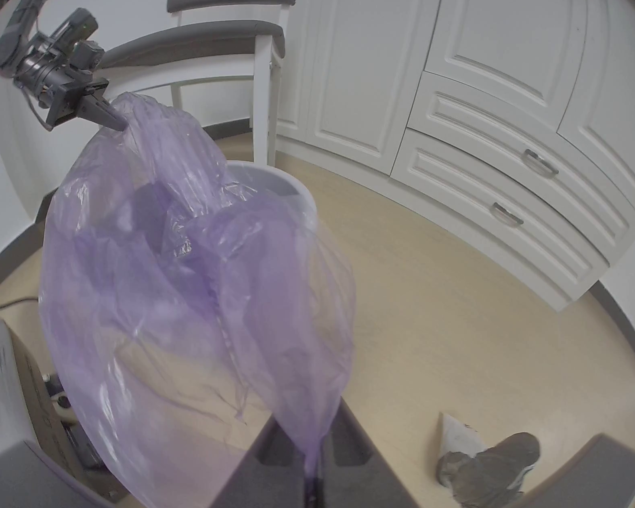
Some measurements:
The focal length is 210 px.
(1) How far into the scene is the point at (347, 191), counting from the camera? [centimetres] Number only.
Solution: 76.3
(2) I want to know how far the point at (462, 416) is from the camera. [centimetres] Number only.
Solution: 25.5
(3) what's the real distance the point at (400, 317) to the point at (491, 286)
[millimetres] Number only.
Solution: 364
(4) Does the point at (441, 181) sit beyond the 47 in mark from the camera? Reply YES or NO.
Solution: NO.
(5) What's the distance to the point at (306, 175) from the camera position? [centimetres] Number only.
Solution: 82.0
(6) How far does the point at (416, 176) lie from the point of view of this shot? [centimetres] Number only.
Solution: 65.0
